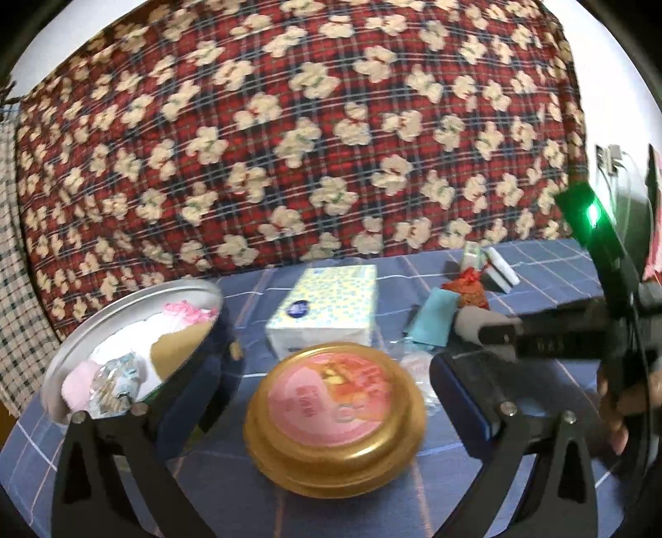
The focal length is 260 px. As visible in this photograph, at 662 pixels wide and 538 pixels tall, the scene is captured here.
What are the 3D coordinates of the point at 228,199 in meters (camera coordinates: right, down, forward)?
(-0.167, -0.146, 0.403)

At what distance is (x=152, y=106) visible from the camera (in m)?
0.30

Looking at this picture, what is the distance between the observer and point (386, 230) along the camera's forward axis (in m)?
0.46

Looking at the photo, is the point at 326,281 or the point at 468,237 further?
the point at 468,237

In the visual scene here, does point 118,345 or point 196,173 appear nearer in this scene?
point 118,345

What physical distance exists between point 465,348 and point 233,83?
50.1cm

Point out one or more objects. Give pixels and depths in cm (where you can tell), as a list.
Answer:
- open round tin (133, 348)
- red plaid bear-print quilt (290, 124): 34.7 cm

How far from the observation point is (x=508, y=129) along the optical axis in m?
0.35

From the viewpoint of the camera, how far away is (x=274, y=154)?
370 millimetres

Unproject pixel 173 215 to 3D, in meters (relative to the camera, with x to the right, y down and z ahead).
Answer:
(-0.282, -0.127, 0.404)

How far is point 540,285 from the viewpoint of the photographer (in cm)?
29.2

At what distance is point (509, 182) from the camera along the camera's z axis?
1.321ft

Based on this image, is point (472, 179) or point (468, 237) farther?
point (468, 237)

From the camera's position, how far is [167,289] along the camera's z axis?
332 mm

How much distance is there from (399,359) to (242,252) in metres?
0.35

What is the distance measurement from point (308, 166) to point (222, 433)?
0.39 meters

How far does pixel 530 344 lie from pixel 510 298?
0.705 feet

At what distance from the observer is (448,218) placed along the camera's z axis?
0.45 meters
